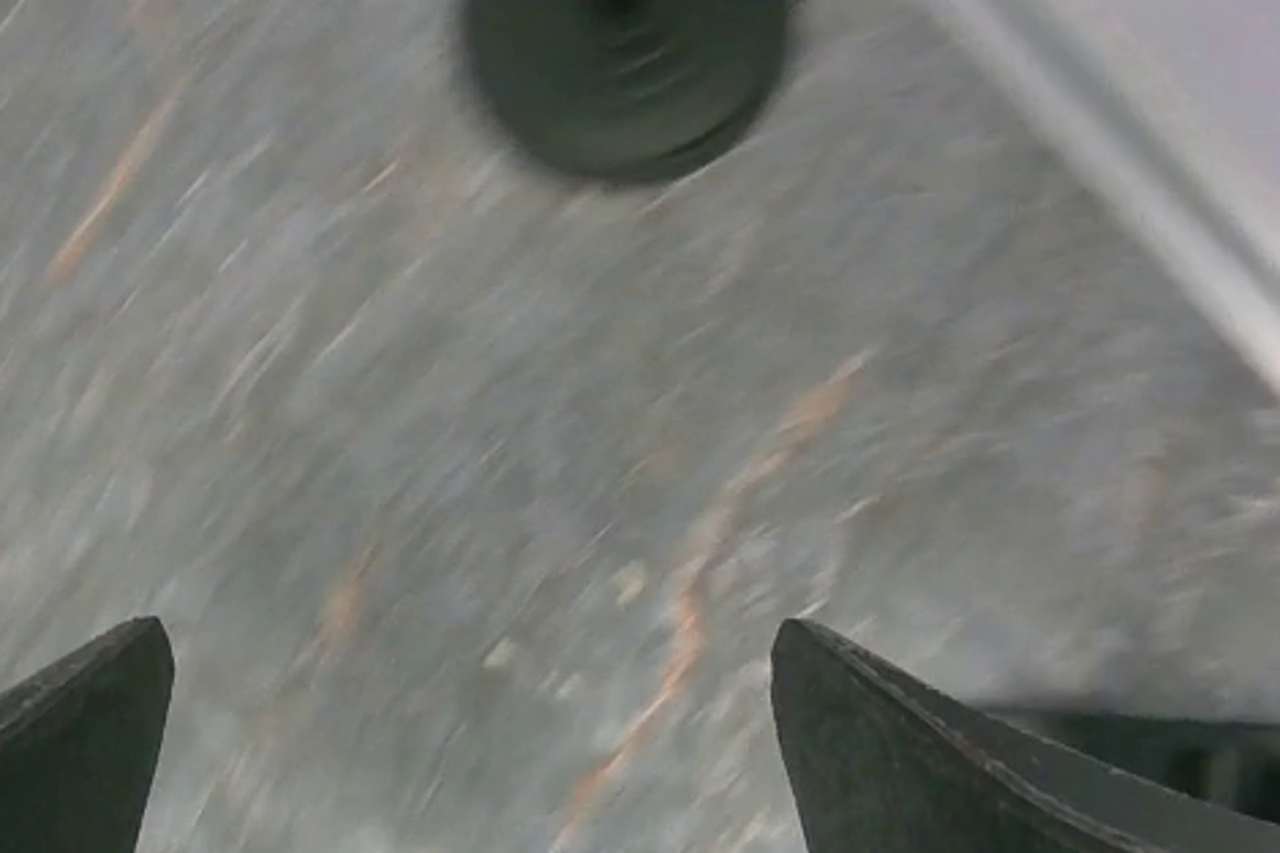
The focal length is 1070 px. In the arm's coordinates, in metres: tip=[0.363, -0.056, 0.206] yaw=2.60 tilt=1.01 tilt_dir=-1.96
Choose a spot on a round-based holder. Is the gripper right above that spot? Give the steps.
Round-based holder: at (625, 44)
Where the gripper would land: (619, 634)
Gap right in the image ≈ 0.008 m
Gap up in the image ≈ 0.187 m
Image right, in the arm's axes = (cos(yaw), sin(yaw)) = (cos(2.60), sin(2.60)) = (-0.857, 0.516)
Image up, in the arm's axes = (-sin(yaw), cos(yaw)) = (-0.516, -0.857)
Move = gap right × image right + gap up × image up = 0.008 × (-0.857, 0.516) + 0.187 × (-0.516, -0.857) = (-0.103, -0.156) m
Goal = tip + move = (0.363, -0.056) + (-0.103, -0.156) = (0.260, -0.212) m
Length of the move = √((-0.103)² + (-0.156)²) = 0.187 m
Lined up (within 0.02 m)? 0.187 ≥ 0.02, so no
